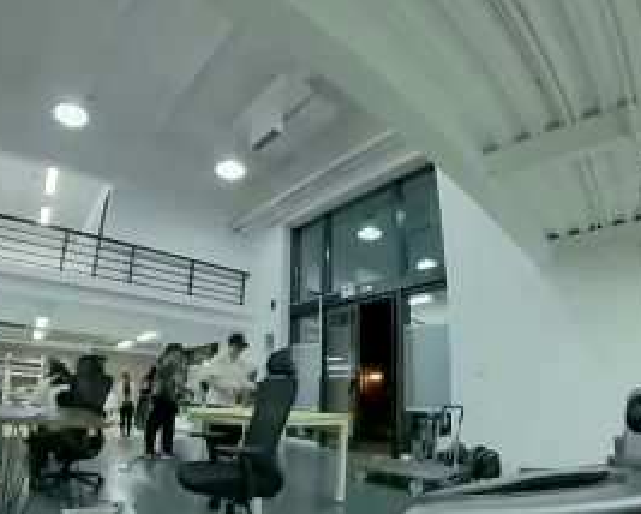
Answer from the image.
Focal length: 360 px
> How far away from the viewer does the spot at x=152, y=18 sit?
4.19 m.
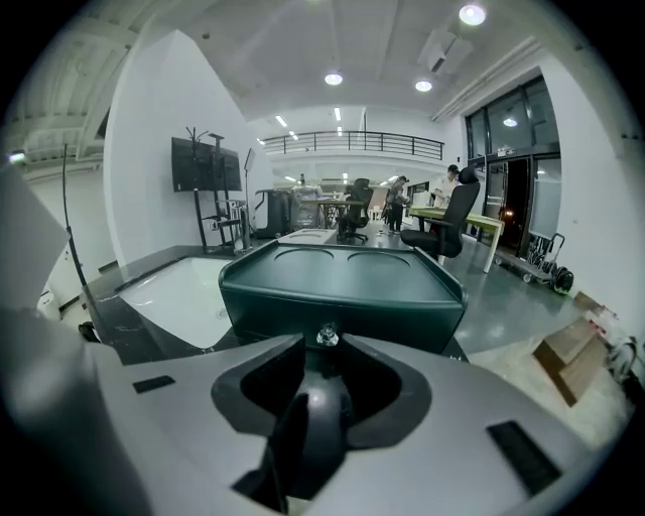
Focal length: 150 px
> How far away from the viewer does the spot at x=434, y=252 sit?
1.12 m.
